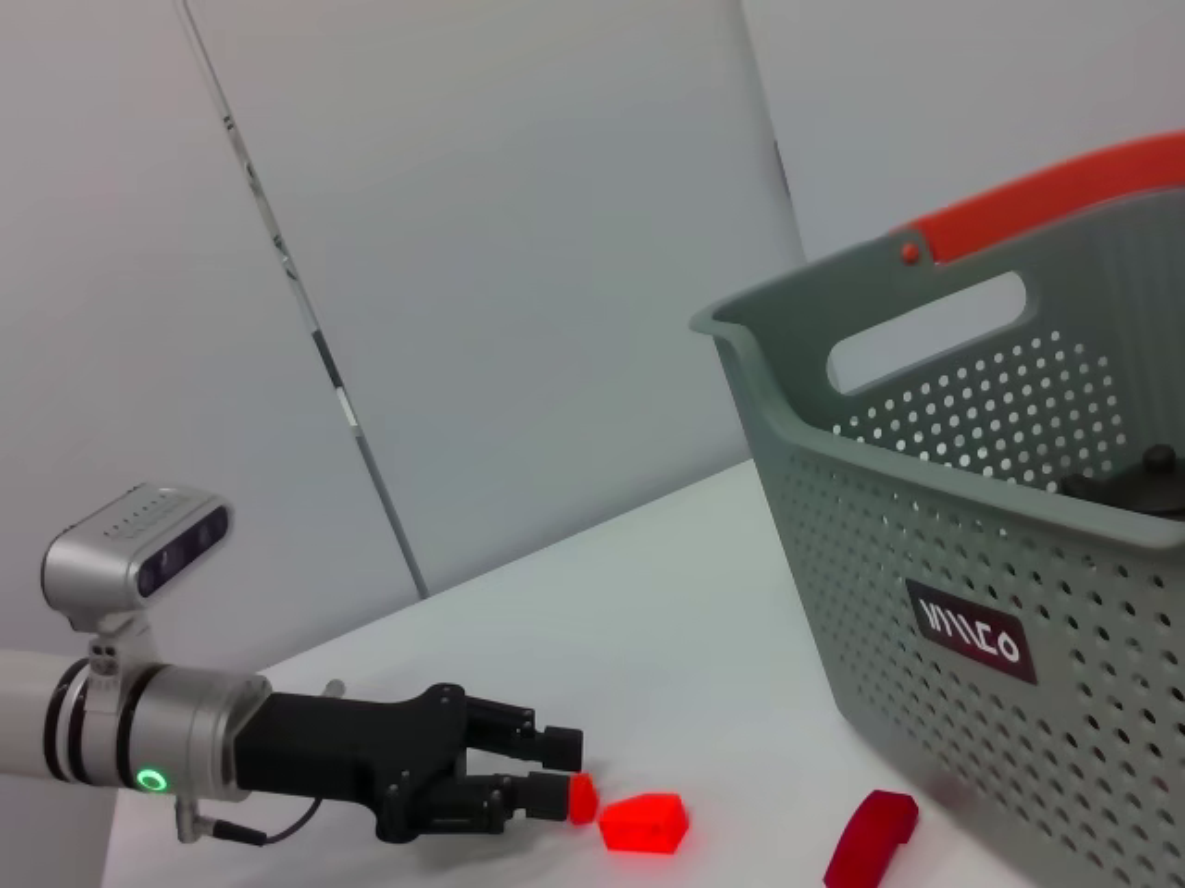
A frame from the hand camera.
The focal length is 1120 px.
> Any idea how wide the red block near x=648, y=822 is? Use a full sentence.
Measured across, the red block near x=648, y=822 comes to 0.9 in.
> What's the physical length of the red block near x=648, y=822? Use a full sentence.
The true length of the red block near x=648, y=822, not its pixel size, is 1.5 in.
